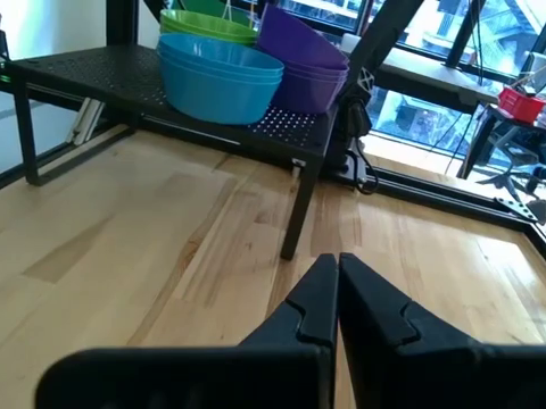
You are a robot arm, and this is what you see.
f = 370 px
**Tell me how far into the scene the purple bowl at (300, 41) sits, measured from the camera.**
Approx. 413 mm.

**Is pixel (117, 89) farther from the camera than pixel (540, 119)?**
No.

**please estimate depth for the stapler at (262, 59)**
No stapler visible.

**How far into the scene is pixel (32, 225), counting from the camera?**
Approx. 388 mm.

